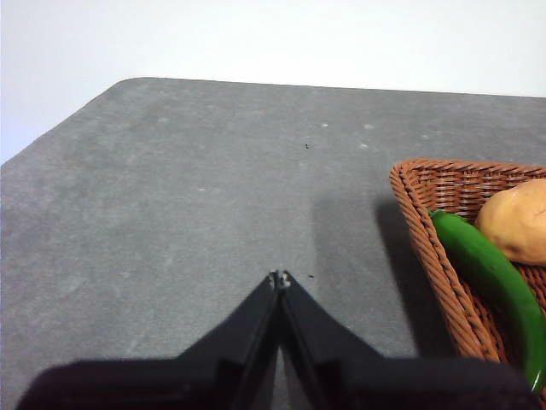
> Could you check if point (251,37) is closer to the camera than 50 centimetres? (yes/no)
no
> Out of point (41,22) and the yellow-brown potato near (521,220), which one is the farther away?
point (41,22)
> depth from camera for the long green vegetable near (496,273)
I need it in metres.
0.257 metres
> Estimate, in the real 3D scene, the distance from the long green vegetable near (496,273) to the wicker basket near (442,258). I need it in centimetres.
5.0 centimetres
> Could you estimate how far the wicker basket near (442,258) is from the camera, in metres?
0.236 metres
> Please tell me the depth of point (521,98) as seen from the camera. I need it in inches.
28.7 inches
